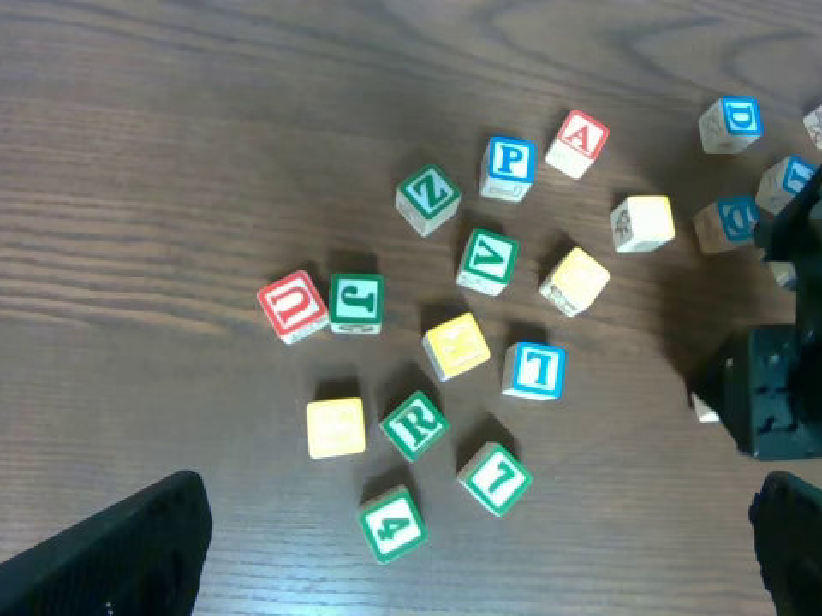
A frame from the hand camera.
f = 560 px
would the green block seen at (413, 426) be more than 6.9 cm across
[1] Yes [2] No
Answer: 2
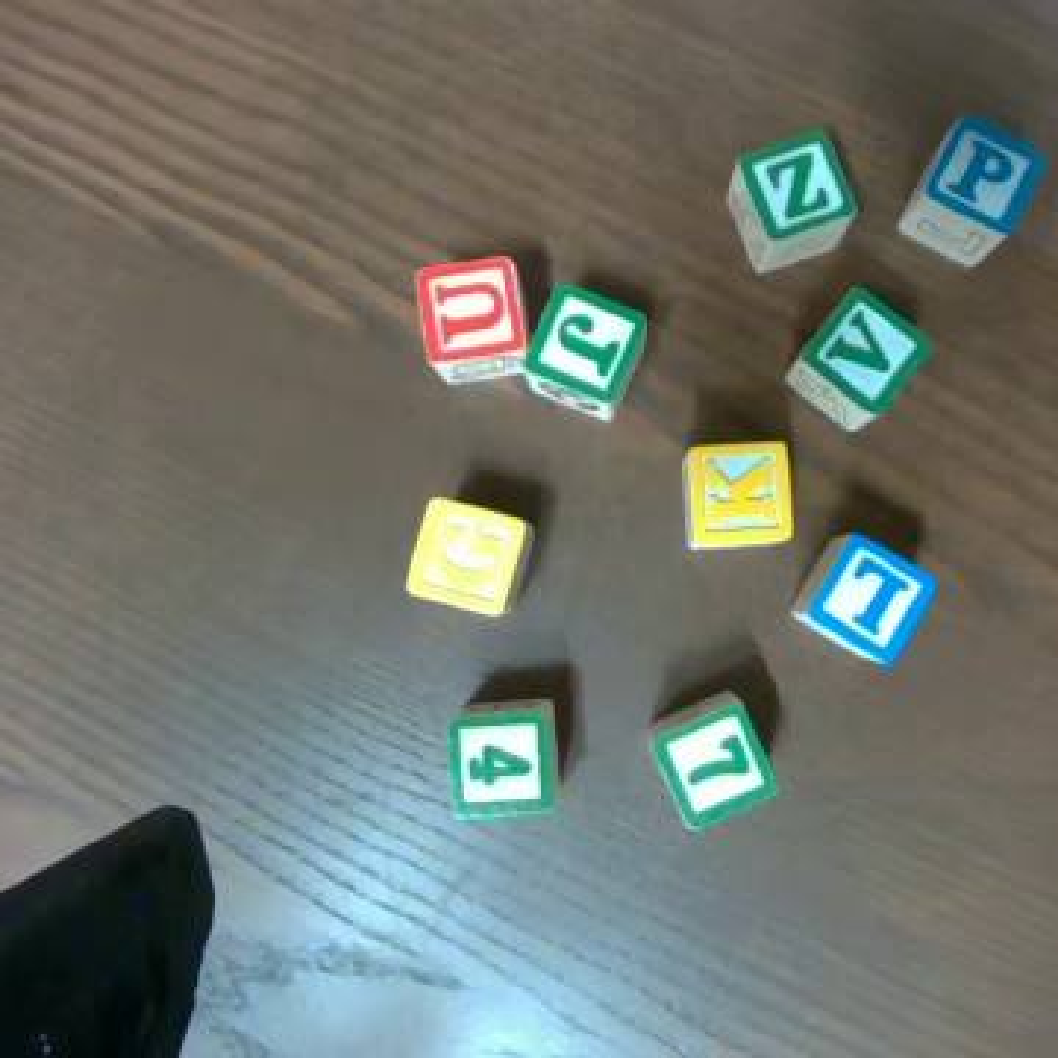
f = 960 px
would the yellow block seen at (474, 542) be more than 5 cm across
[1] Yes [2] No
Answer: 2
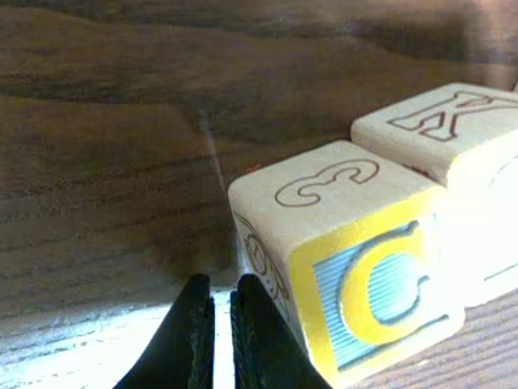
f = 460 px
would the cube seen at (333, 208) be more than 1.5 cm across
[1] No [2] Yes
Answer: 2
